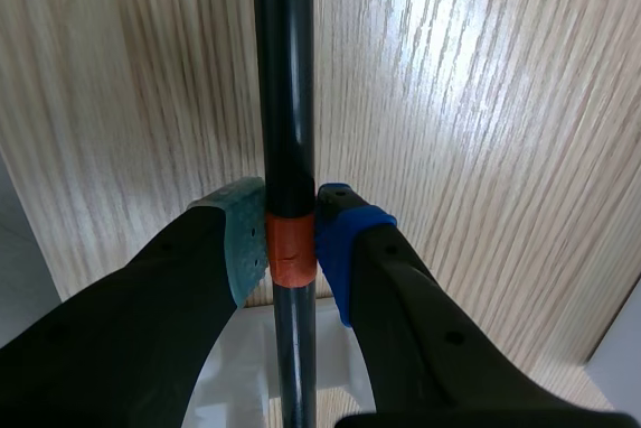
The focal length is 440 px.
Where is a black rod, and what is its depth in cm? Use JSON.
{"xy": [281, 76], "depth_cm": 8.6}
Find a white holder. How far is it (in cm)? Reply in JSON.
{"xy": [243, 366], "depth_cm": 13.8}
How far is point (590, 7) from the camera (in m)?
0.12
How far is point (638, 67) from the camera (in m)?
0.13
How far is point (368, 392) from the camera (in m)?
0.14
